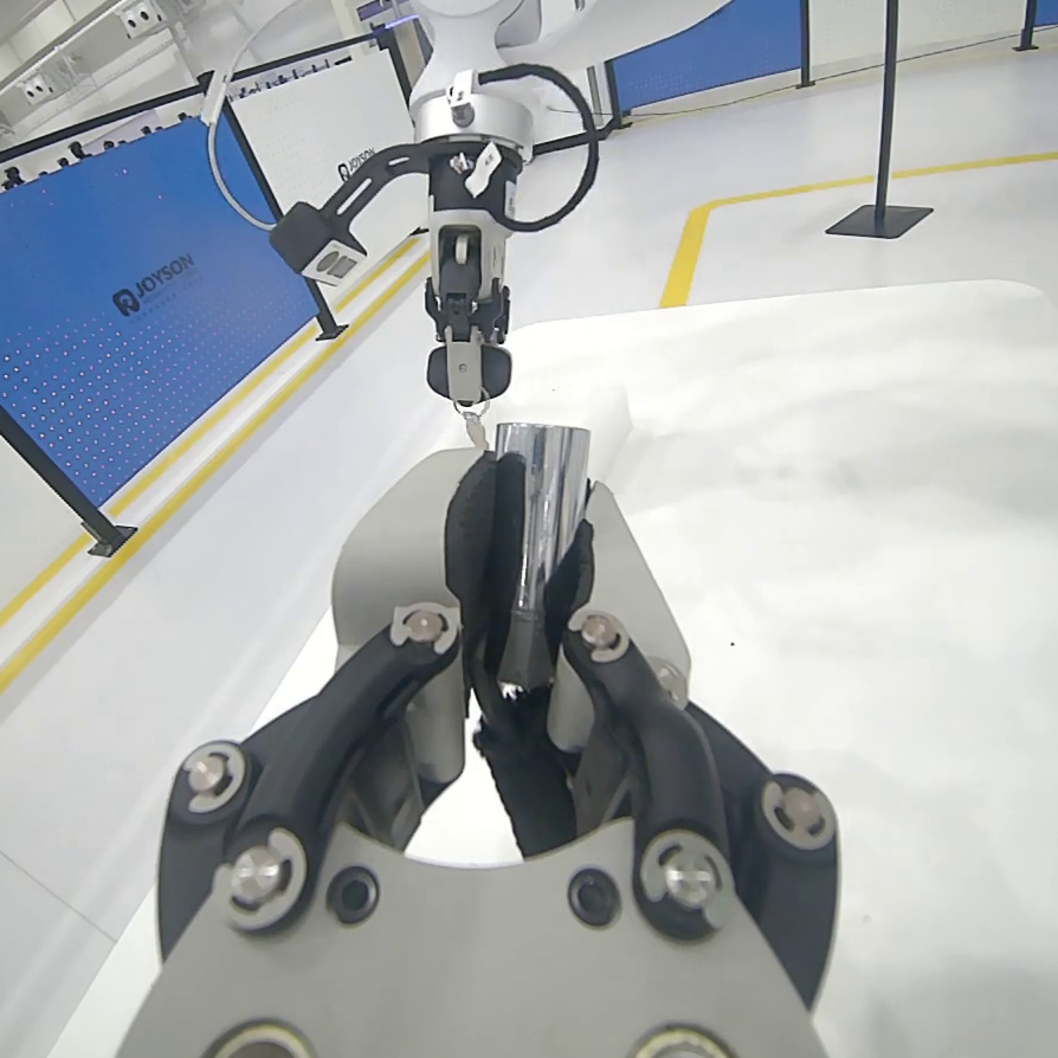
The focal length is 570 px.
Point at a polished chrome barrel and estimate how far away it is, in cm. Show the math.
Pixel: (553, 455)
Endpoints: (525, 688), (543, 424)
Size in pixels = √((543 - 525)² + (688 - 424)²) = 265 px
Actual size ≈ 5.2 cm
Depth = focal length × actual size / size in pixels = 570 × 5.2 / 265 = 11.2 cm
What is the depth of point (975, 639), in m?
0.317
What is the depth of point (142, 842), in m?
1.041
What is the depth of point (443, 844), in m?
0.324
